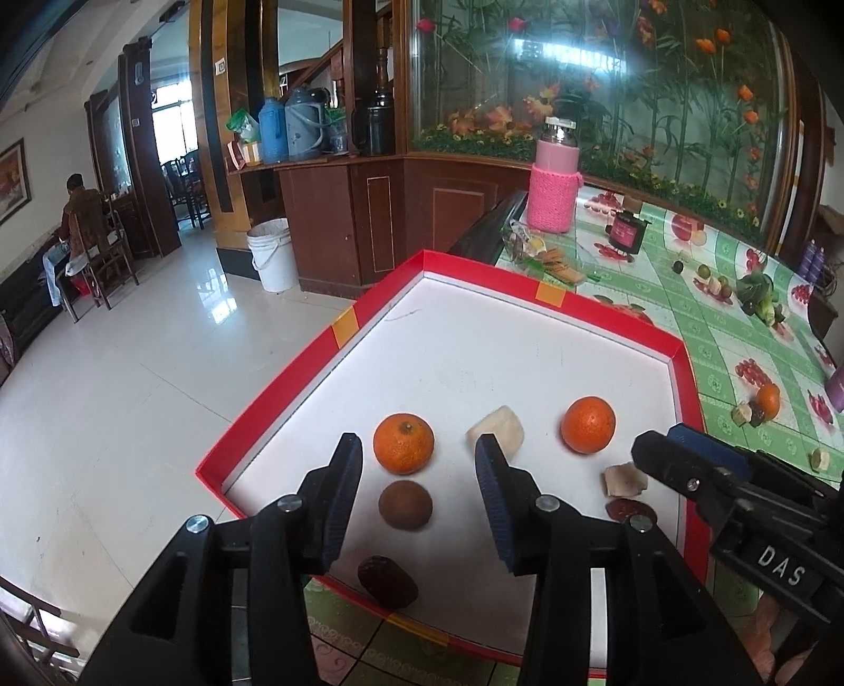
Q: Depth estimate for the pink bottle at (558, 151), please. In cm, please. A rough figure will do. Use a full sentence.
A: The z-distance from the camera to the pink bottle at (558, 151) is 37 cm.
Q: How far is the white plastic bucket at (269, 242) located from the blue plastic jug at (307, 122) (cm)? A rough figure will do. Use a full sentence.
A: The distance of the white plastic bucket at (269, 242) from the blue plastic jug at (307, 122) is about 70 cm.
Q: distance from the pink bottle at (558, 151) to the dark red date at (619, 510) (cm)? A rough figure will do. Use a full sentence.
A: The real-world distance between the pink bottle at (558, 151) and the dark red date at (619, 510) is approximately 45 cm.
